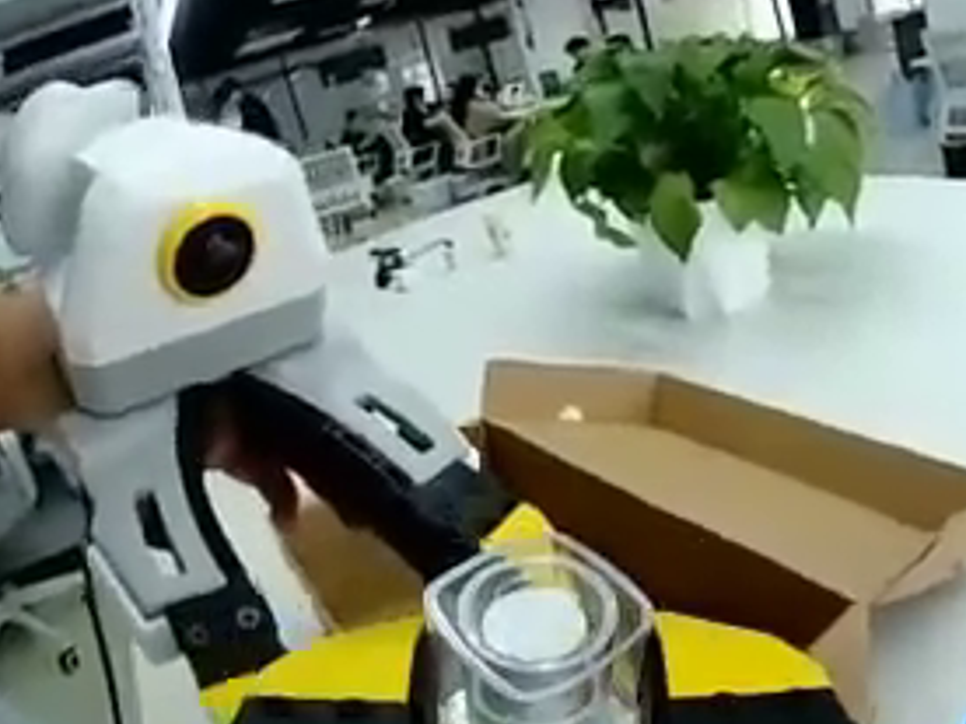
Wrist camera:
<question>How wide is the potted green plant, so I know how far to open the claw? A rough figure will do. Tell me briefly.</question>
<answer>Edge to edge, the potted green plant spans 240 mm.</answer>
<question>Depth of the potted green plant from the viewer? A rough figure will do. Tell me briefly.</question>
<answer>The distance from the camera to the potted green plant is 671 mm.</answer>
